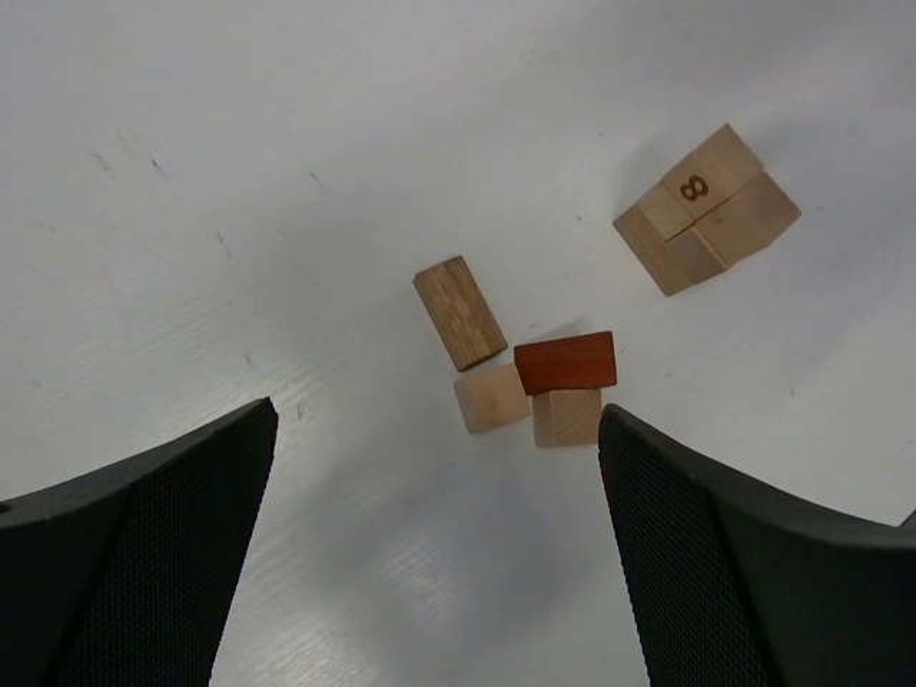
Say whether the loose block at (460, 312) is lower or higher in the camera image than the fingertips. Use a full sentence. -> In the camera image, the loose block at (460, 312) appears higher than the fingertips.
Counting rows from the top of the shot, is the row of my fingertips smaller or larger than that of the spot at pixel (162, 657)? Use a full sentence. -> The row number is smaller for the fingertips.
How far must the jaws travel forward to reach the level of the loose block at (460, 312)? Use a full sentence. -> Depth-wise, along the approach, the loose block at (460, 312) lies in front of the fingers by 0.133 meters.
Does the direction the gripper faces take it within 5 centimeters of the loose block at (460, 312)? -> no
